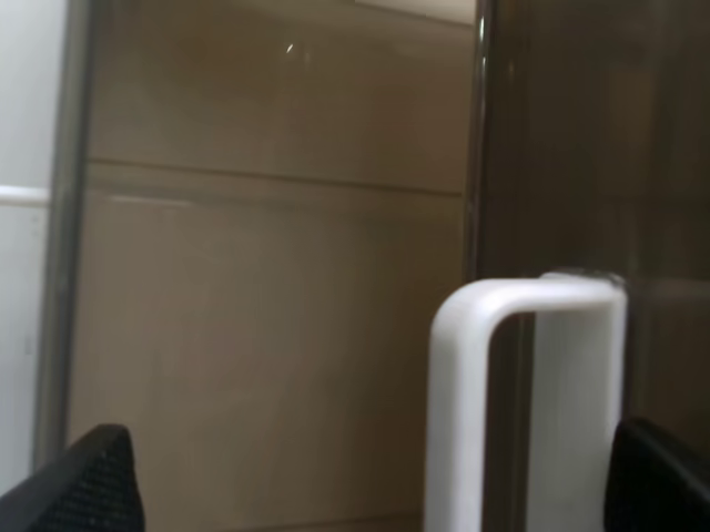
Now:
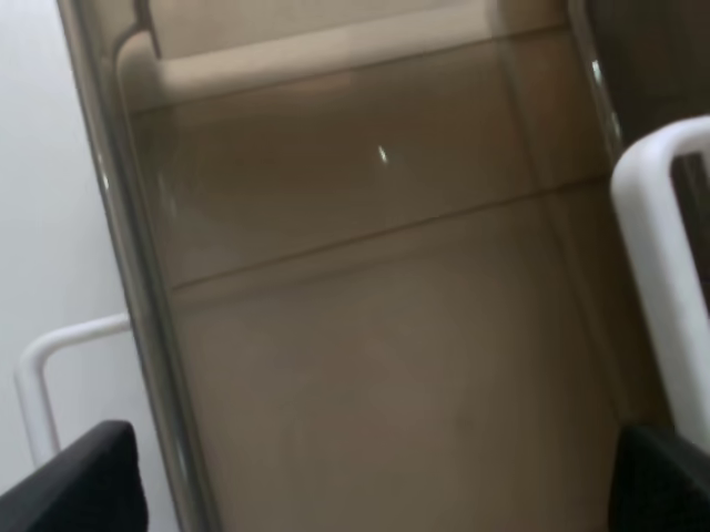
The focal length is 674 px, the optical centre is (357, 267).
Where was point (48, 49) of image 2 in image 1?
out of view
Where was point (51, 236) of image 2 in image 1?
out of view
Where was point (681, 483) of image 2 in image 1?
on the gripper
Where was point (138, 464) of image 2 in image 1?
on the gripper
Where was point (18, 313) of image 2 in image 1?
out of view
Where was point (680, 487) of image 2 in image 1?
on the gripper
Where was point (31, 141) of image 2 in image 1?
out of view
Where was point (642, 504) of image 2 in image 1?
on the gripper
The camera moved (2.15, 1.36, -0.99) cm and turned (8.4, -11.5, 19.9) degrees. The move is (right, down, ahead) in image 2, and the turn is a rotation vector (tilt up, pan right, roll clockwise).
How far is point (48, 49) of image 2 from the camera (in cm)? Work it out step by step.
Match in image 1: out of view, so can't triangulate
Estimated depth ≈ 24.6 cm
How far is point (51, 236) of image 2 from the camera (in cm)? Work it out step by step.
Match in image 1: out of view, so can't triangulate
Estimated depth ≈ 24.0 cm
